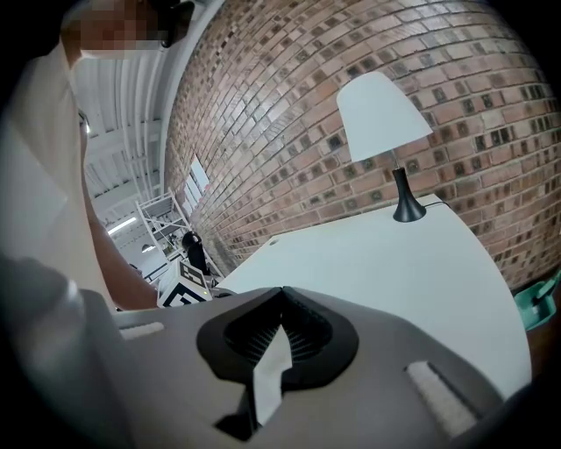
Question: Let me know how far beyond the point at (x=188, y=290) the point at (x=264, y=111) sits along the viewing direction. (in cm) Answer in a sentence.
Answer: Depth-wise, the point at (x=264, y=111) exceeds the point at (x=188, y=290) by 33.3 cm.

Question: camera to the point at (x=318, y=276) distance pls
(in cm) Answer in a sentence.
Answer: The point at (x=318, y=276) appears at a camera distance of 29.5 cm.

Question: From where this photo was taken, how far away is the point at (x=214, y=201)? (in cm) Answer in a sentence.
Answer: The point at (x=214, y=201) appears at a camera distance of 108.8 cm.

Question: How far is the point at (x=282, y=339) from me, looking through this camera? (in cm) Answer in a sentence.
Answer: The camera is separated from the point at (x=282, y=339) by 18.1 cm.

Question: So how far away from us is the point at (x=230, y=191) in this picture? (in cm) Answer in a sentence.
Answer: The point at (x=230, y=191) is at a depth of 88.2 cm.

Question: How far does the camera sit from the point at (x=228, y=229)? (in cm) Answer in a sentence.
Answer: The point at (x=228, y=229) lies at roughly 116.9 cm from the camera.

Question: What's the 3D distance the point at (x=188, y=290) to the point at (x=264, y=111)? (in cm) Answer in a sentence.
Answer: Going straight from the point at (x=188, y=290) to the point at (x=264, y=111) covers 68.5 cm.

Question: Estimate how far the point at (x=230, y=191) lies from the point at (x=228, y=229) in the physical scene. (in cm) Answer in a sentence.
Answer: Going straight from the point at (x=228, y=229) to the point at (x=230, y=191) covers 42.5 cm.

